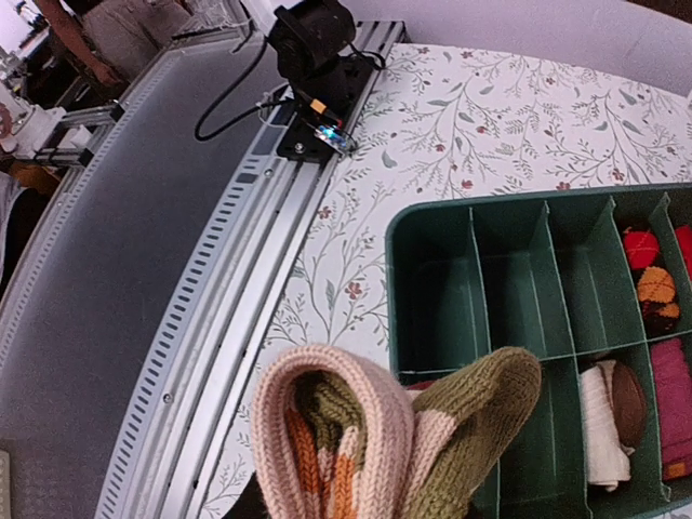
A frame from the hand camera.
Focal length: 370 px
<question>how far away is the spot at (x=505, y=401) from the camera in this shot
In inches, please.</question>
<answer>~3 inches</answer>
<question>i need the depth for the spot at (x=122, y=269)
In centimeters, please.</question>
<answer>~42 centimeters</answer>
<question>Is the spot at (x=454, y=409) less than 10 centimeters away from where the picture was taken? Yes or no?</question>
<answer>yes</answer>
